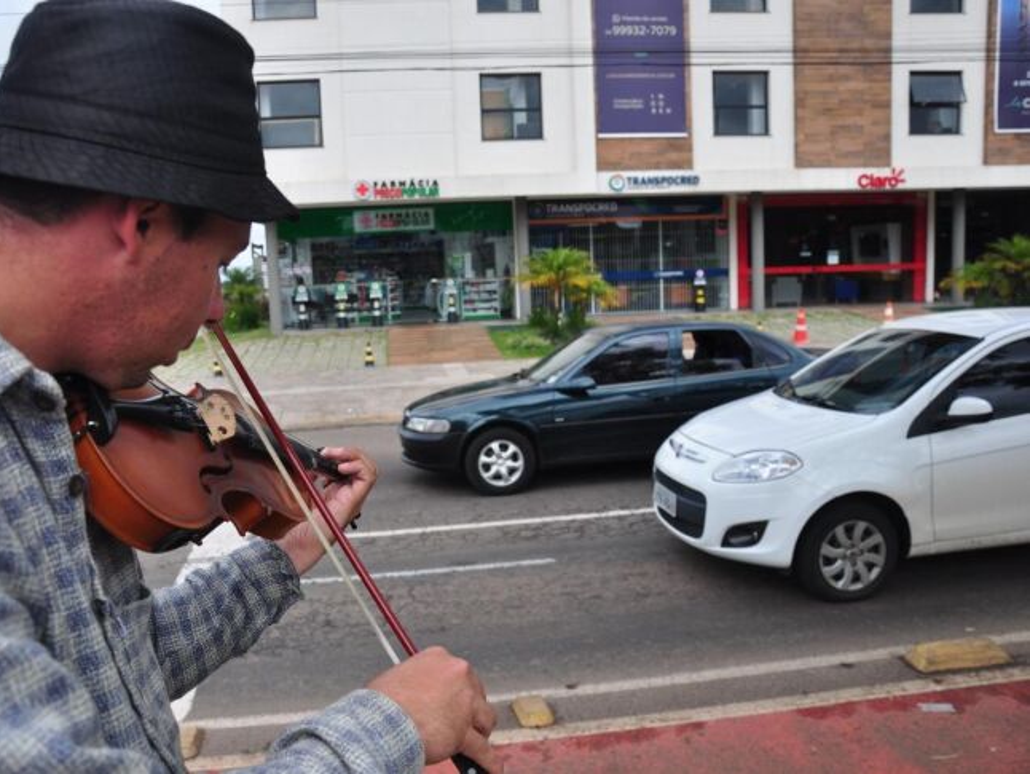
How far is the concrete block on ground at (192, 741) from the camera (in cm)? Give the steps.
Opposite edges: (191, 725), (191, 760)
Actual size ≈ 15.5 cm
Size in the image = 760 - 725 = 35 px
Focal length ≈ 890 px
Depth = focal length · actual size / size in the image = 890 · 15.5 / 35 = 394.1 cm
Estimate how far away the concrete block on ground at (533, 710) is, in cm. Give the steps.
Opposite edges: (512, 712), (554, 712)
Actual size ≈ 18.8 cm
Size in the image = 554 - 512 = 42 px
Depth = focal length · actual size / size in the image = 890 · 18.8 / 42 = 398.4 cm
